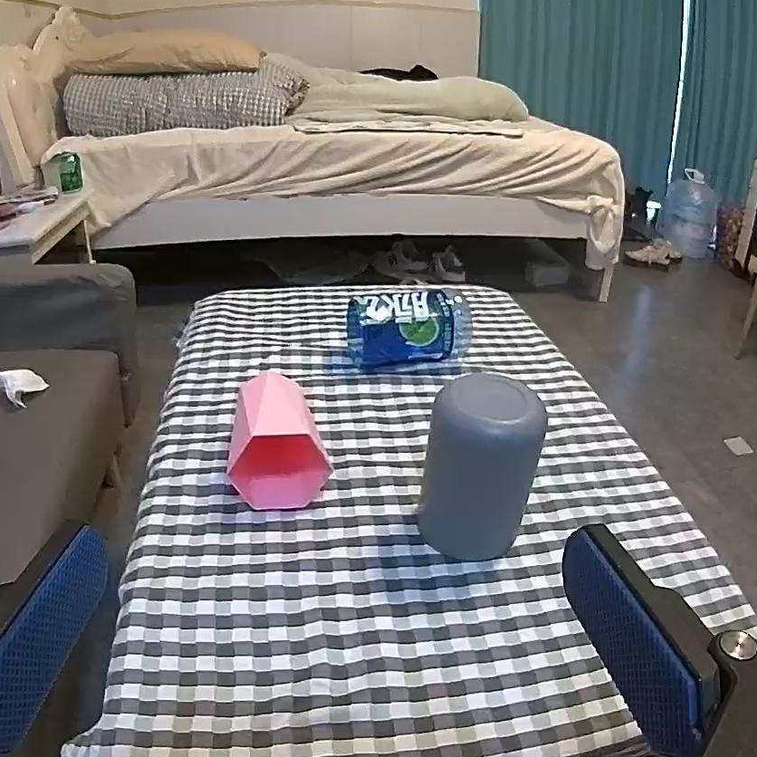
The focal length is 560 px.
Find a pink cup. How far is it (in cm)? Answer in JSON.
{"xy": [278, 444], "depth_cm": 35.4}
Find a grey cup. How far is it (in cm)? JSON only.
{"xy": [479, 466], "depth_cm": 30.2}
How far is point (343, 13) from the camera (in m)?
2.71
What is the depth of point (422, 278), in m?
1.99
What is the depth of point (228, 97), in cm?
170.4
